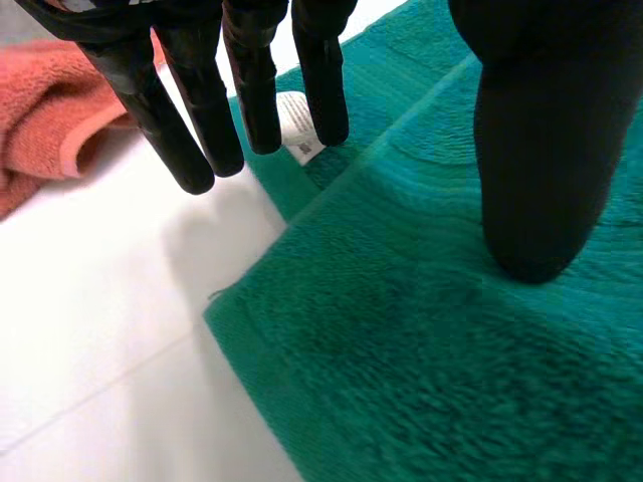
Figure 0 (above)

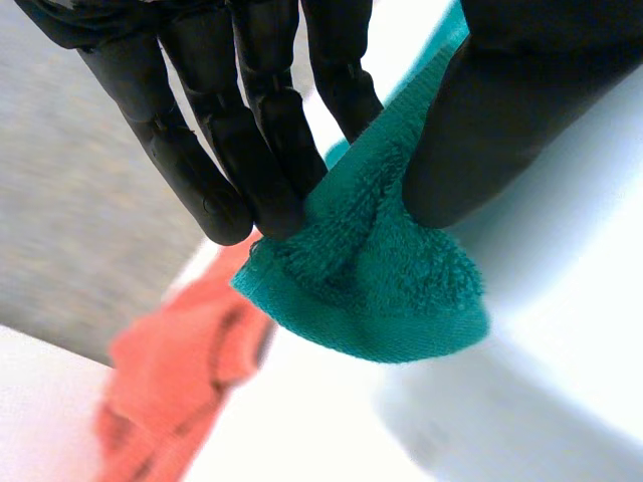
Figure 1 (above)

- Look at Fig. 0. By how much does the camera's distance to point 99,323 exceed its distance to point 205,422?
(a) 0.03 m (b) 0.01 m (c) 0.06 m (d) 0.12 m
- (a)
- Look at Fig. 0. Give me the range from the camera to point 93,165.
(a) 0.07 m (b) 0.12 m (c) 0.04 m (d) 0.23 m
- (d)
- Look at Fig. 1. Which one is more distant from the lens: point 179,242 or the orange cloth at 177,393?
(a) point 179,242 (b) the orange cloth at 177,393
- (a)
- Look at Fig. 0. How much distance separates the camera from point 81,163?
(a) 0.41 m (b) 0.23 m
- (b)
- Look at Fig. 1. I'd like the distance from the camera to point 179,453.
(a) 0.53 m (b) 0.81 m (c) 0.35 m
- (c)
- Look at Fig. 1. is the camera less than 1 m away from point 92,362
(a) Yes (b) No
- (a)
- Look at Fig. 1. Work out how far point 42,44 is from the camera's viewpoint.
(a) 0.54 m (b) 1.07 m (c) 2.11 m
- (a)
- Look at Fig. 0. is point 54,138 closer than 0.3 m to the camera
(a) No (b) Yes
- (b)
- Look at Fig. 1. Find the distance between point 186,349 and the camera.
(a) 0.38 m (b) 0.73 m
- (a)
